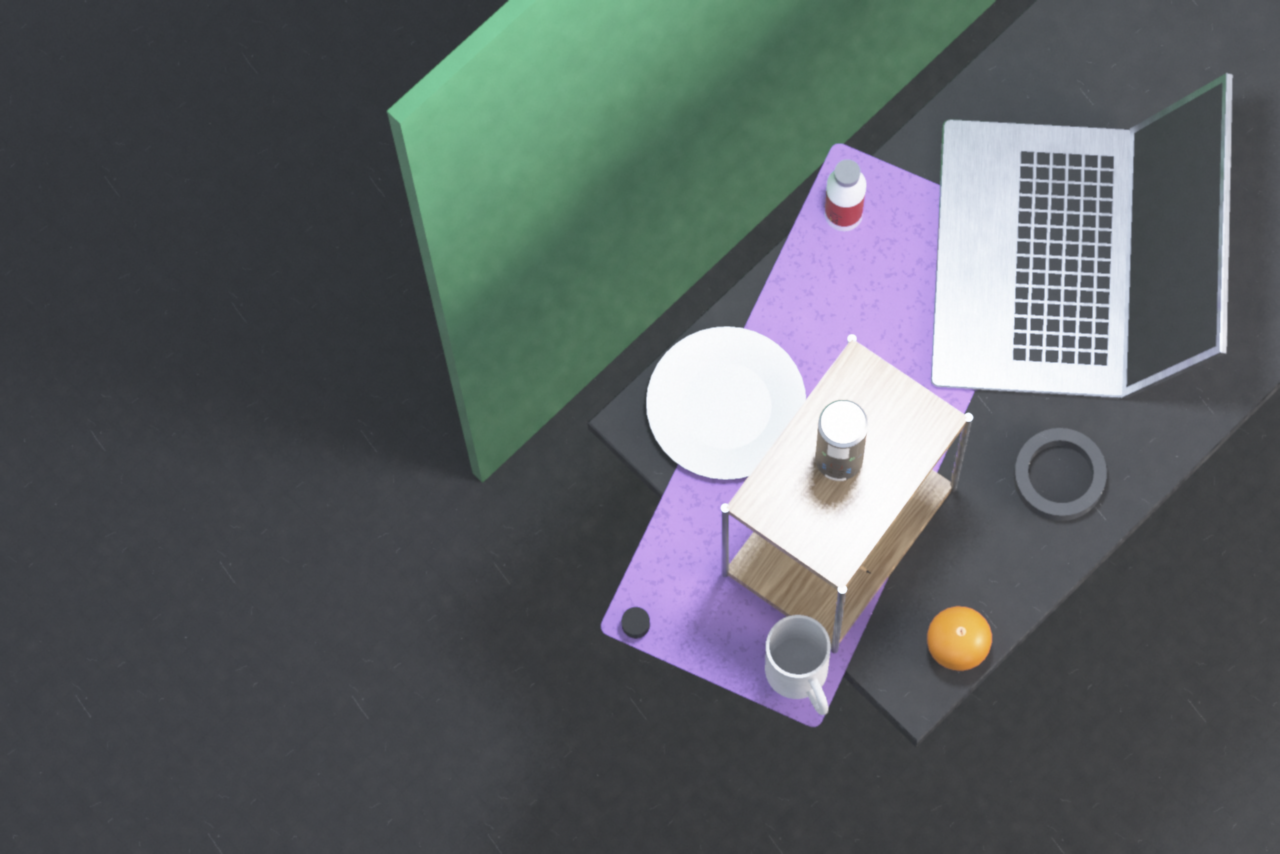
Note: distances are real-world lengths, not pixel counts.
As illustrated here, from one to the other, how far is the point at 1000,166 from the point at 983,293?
0.530 feet

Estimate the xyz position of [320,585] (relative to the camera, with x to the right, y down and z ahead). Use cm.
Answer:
(-44.6, 22.1, 503.4)

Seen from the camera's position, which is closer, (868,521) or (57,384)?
(868,521)

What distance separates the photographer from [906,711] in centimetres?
411.9

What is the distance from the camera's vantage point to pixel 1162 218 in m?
4.199

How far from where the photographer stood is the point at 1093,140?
4.304 metres

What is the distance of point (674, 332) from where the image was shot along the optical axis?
5131mm

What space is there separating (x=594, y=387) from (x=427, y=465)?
26.1 cm

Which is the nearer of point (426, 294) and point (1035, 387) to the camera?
point (1035, 387)

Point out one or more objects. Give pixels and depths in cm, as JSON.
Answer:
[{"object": "bottle", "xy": [845, 196], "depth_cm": 419.0}]

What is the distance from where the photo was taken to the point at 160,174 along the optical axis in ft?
17.124

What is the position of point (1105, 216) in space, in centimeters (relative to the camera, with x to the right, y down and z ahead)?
(55.1, -24.9, 427.5)

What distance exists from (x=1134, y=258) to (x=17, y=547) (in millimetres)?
1709

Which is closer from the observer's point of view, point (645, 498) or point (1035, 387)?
point (1035, 387)

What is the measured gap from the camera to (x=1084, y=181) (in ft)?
14.070

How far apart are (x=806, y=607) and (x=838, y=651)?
0.063 meters

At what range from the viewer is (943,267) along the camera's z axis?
4.262m

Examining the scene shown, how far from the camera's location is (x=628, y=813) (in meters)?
4.930
